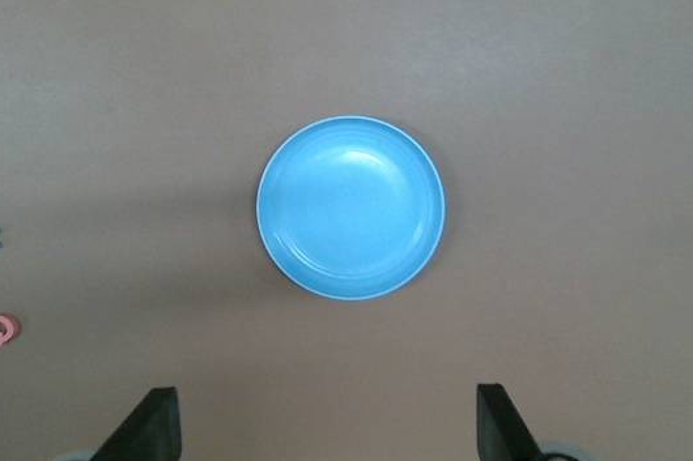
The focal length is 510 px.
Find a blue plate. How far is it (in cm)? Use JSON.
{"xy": [349, 192], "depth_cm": 54.7}
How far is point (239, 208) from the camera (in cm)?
55.6
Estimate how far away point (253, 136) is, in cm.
54.2
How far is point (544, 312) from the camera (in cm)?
57.5
